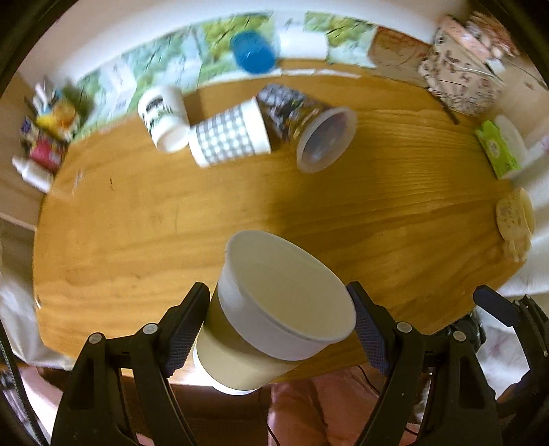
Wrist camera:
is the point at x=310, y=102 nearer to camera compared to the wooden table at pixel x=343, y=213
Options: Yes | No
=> Yes
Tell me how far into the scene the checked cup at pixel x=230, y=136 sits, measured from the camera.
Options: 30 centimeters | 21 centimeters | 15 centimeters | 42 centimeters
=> 21 centimeters
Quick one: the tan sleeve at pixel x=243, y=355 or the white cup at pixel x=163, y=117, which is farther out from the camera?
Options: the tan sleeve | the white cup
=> the white cup
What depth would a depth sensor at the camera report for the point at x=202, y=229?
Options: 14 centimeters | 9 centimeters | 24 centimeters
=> 24 centimeters
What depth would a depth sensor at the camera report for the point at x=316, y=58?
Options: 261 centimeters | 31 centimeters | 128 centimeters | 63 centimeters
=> 31 centimeters
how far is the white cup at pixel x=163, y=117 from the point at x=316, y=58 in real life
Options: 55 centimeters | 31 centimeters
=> 31 centimeters
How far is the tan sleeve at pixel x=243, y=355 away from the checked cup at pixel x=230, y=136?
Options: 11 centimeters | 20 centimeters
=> 20 centimeters
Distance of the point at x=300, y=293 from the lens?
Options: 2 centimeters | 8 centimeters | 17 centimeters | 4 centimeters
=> 8 centimeters
